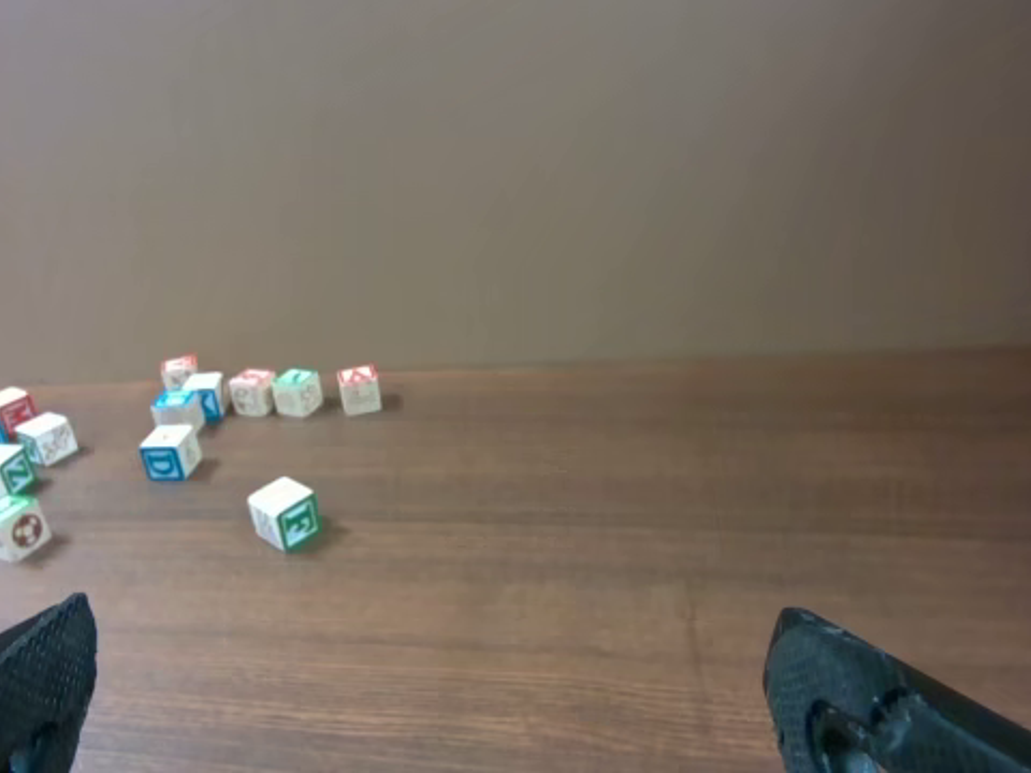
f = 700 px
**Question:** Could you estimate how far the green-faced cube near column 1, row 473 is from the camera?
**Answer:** About 50.0 cm

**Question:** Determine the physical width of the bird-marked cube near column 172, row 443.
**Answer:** About 4.2 cm

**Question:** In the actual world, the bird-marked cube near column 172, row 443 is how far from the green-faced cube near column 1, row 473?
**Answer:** About 12.6 cm

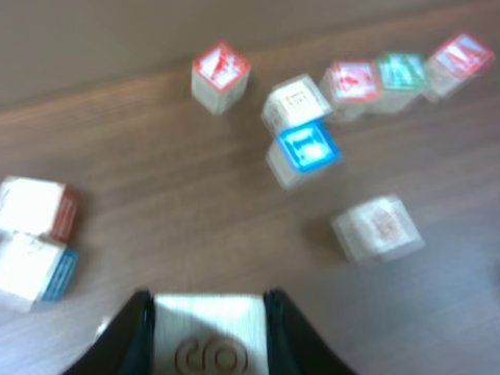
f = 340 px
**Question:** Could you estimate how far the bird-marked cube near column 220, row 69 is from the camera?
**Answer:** About 24.1 cm

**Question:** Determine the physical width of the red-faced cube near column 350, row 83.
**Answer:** About 4.0 cm

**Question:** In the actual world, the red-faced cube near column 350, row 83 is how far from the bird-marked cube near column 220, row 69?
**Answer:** About 9.5 cm

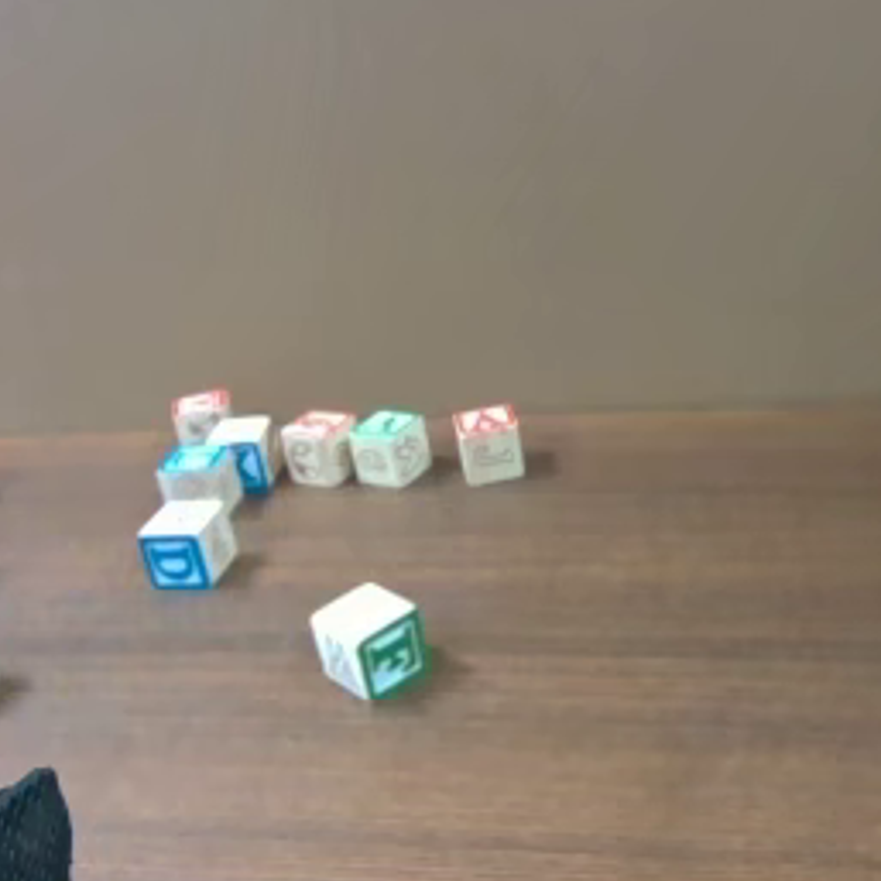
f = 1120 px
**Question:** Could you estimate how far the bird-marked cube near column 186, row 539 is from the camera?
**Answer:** About 50.2 cm

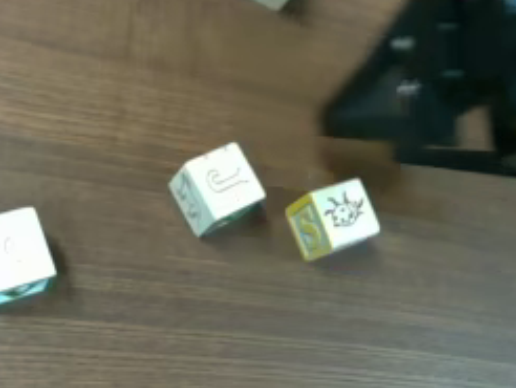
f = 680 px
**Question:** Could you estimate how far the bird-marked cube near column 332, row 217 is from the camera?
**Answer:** About 33.1 cm

